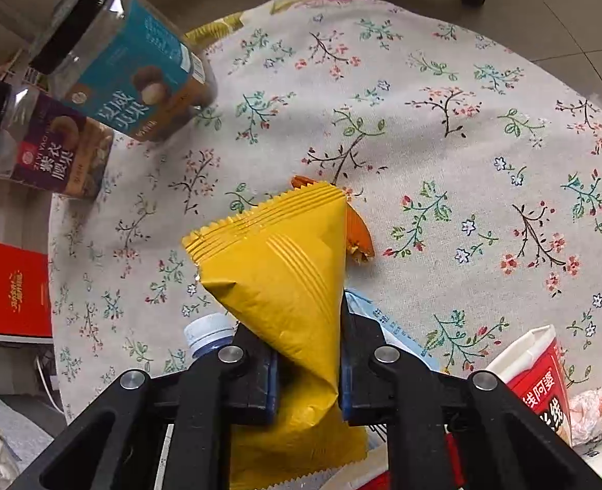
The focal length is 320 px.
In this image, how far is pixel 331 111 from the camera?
0.665ft

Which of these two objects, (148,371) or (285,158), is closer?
(285,158)

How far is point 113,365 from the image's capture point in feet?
0.858

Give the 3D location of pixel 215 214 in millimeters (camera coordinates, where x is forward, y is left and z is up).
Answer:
(234, 64, 22)

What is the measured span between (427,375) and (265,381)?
0.135ft

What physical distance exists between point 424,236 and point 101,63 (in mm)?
247

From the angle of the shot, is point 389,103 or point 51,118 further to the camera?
point 51,118

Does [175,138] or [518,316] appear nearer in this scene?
[518,316]

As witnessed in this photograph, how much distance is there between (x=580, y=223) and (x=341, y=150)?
166 millimetres

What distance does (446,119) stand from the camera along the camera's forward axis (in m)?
0.179

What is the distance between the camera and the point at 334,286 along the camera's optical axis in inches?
3.64

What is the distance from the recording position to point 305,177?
206 mm

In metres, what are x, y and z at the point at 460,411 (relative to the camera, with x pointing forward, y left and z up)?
(0.068, -0.041, -0.045)

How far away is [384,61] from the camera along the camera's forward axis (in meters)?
0.212

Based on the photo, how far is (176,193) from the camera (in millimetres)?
253

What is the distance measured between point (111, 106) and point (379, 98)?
0.682ft

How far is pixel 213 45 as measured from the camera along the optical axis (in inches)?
10.67

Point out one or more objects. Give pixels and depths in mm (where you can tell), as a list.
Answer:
- yellow snack wrapper (285,270): 87 mm
- bottle cap (207,330)
